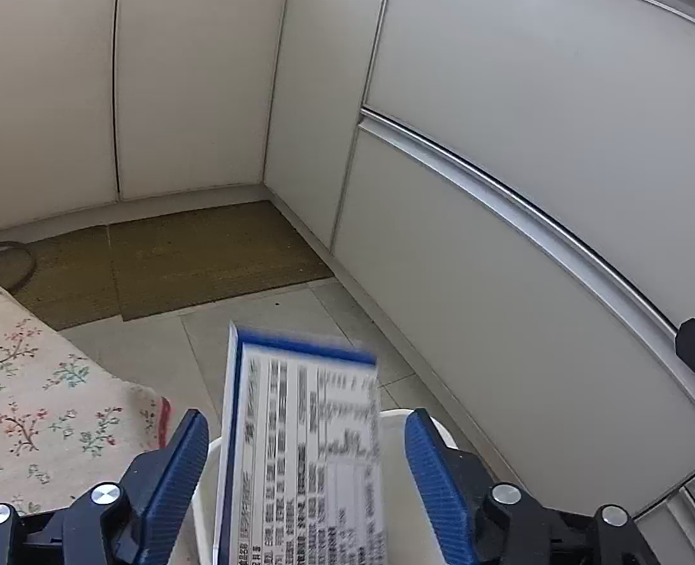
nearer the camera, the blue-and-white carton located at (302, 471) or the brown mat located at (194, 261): the blue-and-white carton
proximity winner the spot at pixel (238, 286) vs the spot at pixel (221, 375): the spot at pixel (221, 375)
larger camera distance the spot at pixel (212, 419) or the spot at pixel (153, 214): the spot at pixel (153, 214)
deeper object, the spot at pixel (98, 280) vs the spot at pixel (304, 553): the spot at pixel (98, 280)
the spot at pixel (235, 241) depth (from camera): 96.8 centimeters
